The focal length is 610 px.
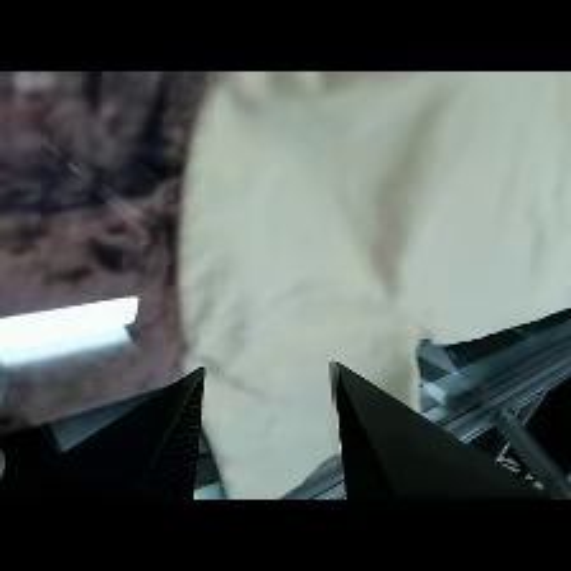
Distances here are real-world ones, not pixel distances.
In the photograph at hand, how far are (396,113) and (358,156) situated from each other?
0.03 metres

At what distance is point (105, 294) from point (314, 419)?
21.3 cm

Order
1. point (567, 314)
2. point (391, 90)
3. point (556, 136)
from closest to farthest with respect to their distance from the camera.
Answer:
point (391, 90) < point (556, 136) < point (567, 314)

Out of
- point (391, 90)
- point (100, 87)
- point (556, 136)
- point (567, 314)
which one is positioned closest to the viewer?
point (100, 87)

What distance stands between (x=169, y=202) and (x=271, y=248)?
7.7cm

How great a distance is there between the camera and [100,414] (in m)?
0.32

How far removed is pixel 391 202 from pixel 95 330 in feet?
0.64

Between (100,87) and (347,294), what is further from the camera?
(347,294)

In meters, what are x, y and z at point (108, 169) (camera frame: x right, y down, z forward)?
(-0.061, -0.049, 0.236)

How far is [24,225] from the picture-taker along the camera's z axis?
22.8cm

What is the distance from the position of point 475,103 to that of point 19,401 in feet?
0.99

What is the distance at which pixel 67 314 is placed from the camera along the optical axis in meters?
0.26

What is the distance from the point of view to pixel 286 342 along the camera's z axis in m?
0.37

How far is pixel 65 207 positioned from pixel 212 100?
7.2cm

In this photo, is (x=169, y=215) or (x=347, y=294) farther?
(x=347, y=294)

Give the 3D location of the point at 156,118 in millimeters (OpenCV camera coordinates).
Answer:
(-42, -68, 236)

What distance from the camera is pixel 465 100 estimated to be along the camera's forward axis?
14.13 inches

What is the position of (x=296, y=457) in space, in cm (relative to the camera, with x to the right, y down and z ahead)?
(2.3, 11.9, 44.9)

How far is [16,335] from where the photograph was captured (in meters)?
0.26

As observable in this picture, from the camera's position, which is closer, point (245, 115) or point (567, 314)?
point (245, 115)

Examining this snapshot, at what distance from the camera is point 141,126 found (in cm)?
23.4

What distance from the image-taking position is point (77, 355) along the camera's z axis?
0.925 ft

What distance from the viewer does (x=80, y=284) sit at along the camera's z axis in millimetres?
259
